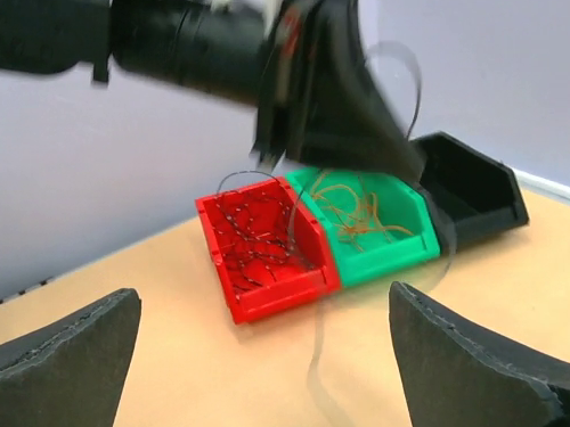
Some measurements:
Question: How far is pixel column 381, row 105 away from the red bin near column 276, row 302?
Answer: 25.6 centimetres

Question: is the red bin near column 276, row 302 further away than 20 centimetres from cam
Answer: Yes

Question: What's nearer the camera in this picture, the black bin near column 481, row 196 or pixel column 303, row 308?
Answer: Pixel column 303, row 308

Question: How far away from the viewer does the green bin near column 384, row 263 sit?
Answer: 49.1 centimetres

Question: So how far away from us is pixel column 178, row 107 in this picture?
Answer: 66.8 centimetres

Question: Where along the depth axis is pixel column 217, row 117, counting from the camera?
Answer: 70.6 centimetres

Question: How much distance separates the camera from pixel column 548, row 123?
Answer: 62.3 centimetres

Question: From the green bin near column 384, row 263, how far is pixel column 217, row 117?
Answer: 36.5 centimetres

